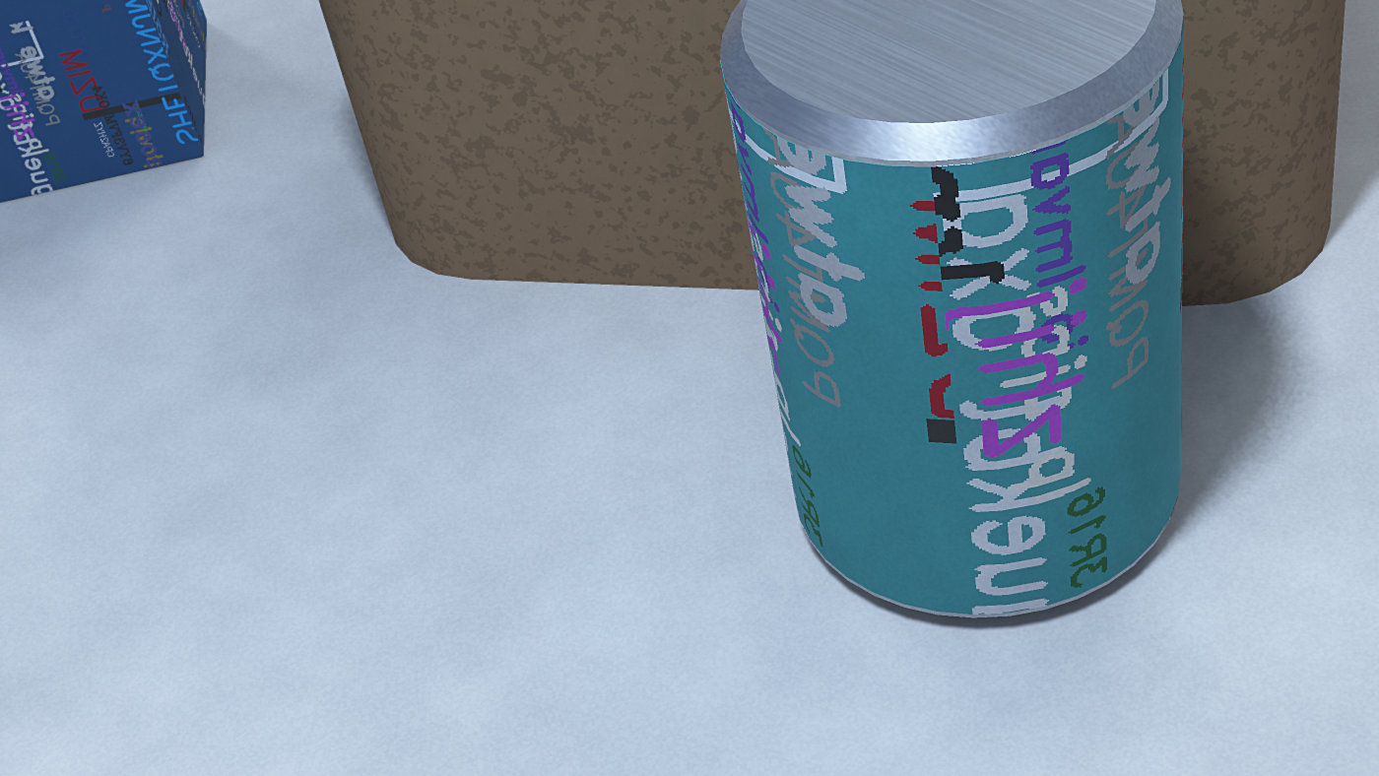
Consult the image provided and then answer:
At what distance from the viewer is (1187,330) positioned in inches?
16.68

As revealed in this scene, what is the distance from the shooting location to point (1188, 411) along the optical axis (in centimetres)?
40.6

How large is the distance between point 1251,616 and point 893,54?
0.125 m

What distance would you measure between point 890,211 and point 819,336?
0.035 m

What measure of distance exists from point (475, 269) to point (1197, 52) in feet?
0.565

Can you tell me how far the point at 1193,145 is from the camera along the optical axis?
40.2 centimetres

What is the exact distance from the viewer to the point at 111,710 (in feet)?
1.283

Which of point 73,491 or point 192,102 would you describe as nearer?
point 73,491

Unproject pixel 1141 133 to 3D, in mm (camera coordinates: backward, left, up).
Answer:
(-312, -69, 39)

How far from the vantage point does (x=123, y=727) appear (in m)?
0.387

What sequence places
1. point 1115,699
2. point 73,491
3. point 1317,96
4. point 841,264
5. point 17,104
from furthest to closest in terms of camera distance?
1. point 17,104
2. point 73,491
3. point 1317,96
4. point 1115,699
5. point 841,264

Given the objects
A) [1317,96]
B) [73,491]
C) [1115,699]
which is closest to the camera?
[1115,699]

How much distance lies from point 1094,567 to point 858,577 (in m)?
0.043

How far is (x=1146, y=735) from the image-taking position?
35.0 centimetres

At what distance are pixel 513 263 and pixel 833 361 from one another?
0.144 m

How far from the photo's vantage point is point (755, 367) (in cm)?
43.6

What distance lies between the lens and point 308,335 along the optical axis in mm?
468

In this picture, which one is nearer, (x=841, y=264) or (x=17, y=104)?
(x=841, y=264)

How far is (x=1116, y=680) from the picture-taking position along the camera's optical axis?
359 mm

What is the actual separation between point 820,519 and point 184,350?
0.172 metres

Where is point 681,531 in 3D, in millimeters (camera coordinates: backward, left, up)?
(-403, 2, -28)

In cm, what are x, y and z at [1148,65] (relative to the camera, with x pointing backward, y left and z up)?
(-31.0, -6.9, 4.9)
